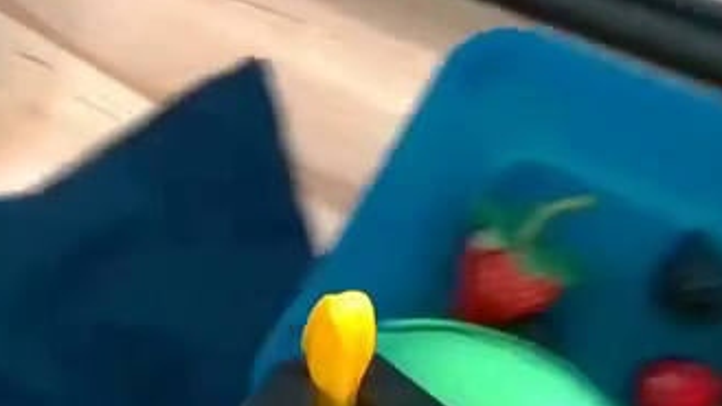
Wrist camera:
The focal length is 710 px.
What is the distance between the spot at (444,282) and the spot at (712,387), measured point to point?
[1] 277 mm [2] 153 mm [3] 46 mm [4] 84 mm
4
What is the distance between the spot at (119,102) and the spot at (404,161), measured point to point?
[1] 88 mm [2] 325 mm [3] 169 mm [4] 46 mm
3
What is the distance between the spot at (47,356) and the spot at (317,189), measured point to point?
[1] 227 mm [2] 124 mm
2
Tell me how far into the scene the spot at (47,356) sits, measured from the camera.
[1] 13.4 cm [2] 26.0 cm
2
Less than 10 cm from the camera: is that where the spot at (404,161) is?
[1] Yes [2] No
2
